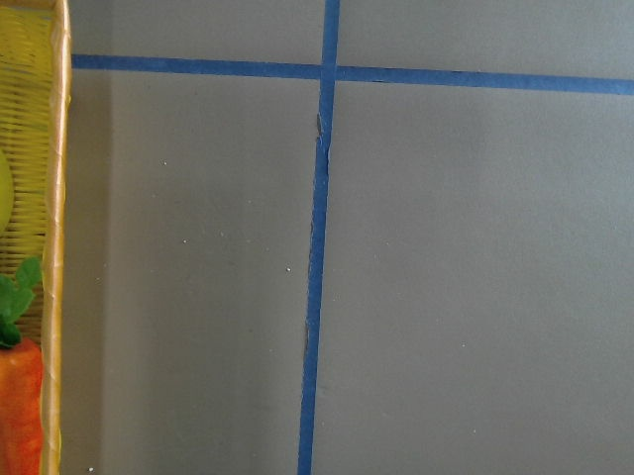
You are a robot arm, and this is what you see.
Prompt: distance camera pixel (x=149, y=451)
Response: Looks like 13.4 in.

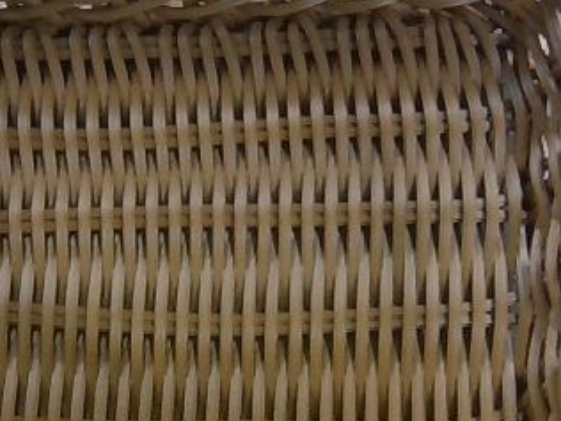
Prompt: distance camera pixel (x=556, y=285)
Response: Looks like 7.1 in.

